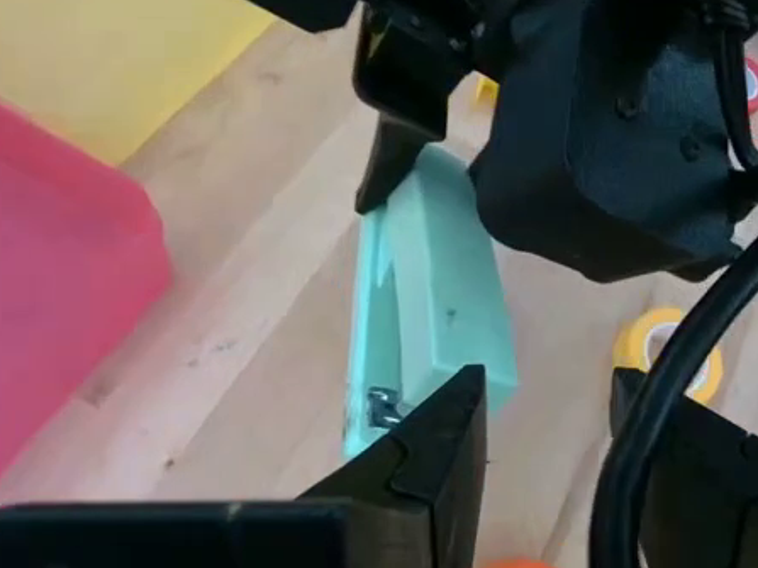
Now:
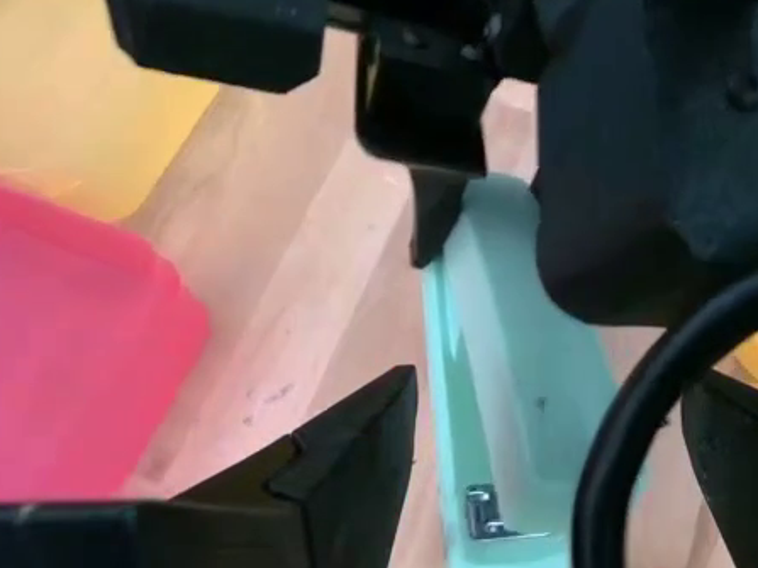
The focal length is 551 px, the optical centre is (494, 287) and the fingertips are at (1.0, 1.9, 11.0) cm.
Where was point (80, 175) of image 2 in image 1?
[77, 124]
